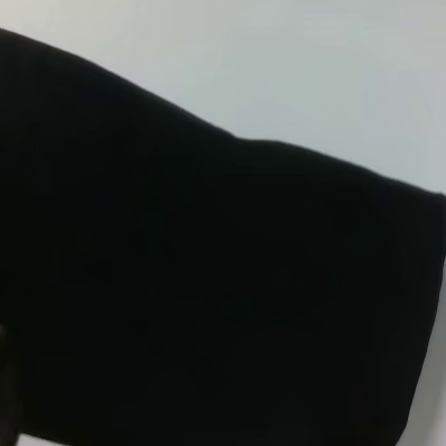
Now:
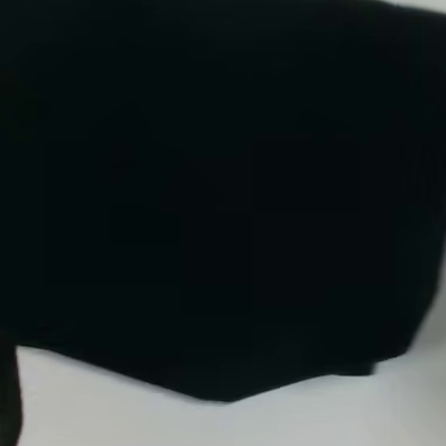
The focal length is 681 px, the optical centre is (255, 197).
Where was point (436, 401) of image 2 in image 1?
out of view
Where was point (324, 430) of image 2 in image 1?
out of view
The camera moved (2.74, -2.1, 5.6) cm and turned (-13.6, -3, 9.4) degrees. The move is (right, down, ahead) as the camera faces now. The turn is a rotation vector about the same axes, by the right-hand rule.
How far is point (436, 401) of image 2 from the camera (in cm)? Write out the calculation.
In image 1: out of view, so can't triangulate
Depth ≈ 31.4 cm
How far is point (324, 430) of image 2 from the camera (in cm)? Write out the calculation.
In image 1: out of view, so can't triangulate
Depth ≈ 31.1 cm
